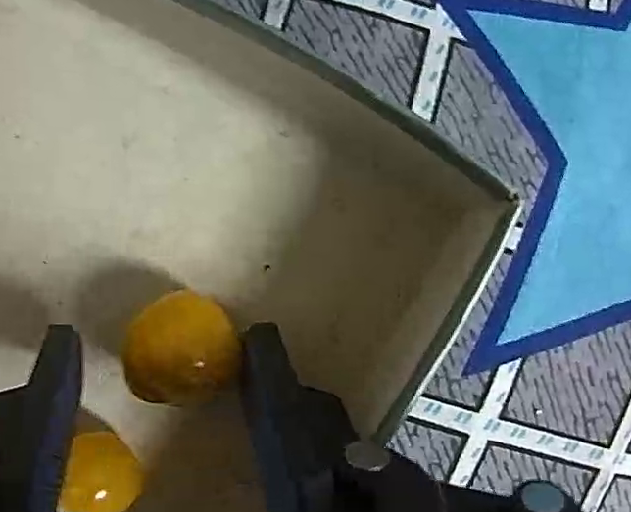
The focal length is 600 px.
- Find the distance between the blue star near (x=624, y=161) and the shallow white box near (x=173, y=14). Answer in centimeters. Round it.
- I get 11 centimeters.
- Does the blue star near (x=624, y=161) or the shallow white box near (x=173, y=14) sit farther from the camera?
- I'd go with the blue star.
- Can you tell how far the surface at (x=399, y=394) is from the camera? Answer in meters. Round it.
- Roughly 0.11 meters.
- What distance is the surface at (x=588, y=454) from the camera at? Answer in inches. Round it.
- Approximately 5 inches.
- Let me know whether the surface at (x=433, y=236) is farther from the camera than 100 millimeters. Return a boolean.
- True
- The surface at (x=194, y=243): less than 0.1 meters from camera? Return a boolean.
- False
